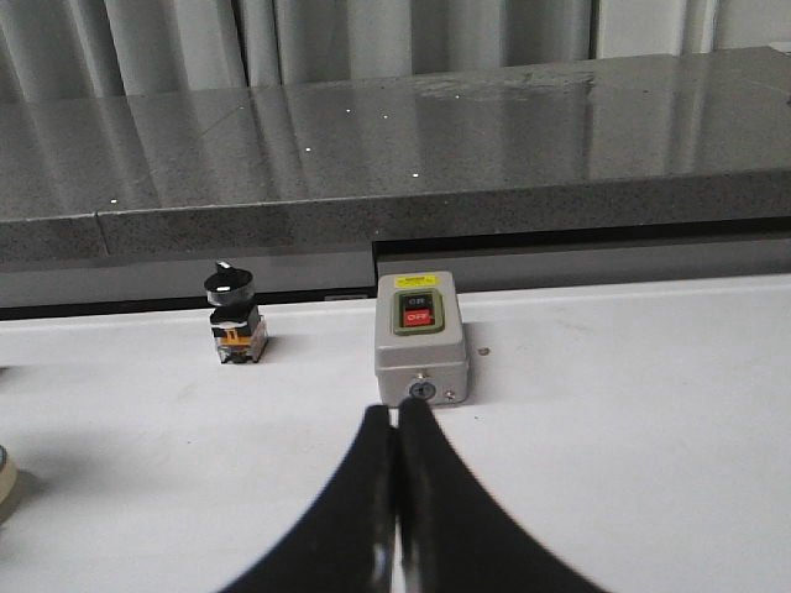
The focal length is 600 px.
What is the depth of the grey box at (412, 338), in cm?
37.3
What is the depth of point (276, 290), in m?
0.520
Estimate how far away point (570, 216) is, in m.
0.466
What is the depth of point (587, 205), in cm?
46.2
